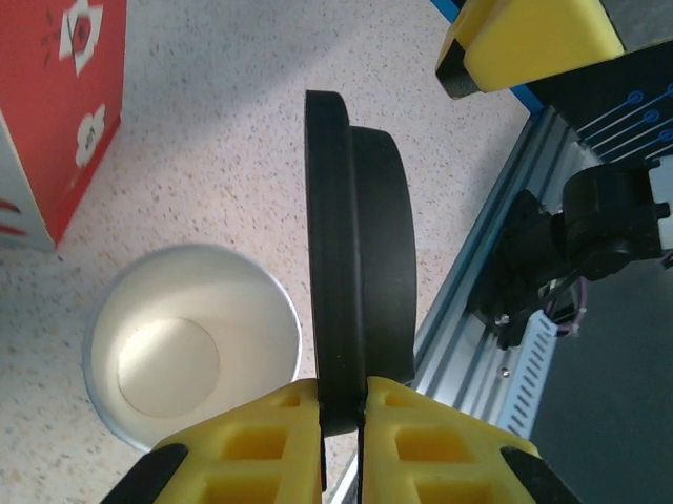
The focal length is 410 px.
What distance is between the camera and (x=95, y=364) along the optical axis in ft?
0.494

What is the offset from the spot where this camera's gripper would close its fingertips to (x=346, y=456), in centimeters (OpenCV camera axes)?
(0.6, 11.5, 20.2)

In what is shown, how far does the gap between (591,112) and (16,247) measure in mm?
703

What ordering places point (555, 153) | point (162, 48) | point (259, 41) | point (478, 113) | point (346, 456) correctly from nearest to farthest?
point (346, 456) < point (162, 48) < point (259, 41) < point (478, 113) < point (555, 153)

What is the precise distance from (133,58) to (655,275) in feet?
2.386

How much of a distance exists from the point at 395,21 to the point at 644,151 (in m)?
0.413

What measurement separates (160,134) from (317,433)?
0.298 meters

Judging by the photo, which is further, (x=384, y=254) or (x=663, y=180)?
(x=663, y=180)

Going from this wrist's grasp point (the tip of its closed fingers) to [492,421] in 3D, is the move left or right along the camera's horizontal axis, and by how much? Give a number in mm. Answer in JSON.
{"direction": "right", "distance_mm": 140}

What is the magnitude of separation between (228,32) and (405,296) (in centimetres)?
37.2

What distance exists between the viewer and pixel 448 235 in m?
0.421

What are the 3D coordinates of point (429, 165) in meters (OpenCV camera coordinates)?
(0.101, -0.093, 0.443)

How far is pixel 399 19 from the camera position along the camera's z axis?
0.507 metres

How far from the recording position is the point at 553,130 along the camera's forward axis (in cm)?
60.1

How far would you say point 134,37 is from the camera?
0.323m

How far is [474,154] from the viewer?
1.605 feet

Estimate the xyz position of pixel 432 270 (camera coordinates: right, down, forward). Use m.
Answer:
(0.093, 0.018, 0.395)

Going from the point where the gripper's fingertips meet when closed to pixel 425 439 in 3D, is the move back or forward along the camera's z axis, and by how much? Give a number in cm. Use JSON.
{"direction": "back", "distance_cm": 2.3}

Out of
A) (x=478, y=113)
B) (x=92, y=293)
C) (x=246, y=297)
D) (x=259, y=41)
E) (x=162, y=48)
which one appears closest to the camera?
(x=246, y=297)

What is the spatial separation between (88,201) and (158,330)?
97 mm

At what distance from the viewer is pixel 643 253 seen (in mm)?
336

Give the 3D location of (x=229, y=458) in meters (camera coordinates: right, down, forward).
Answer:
(-0.018, 0.034, 0.067)

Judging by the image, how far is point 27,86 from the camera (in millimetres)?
138

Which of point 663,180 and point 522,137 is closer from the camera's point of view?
point 663,180

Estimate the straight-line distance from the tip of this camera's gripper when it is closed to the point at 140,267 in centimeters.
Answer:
11.5

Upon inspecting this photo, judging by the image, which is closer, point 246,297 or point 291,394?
point 291,394

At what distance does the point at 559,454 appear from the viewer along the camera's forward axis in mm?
398
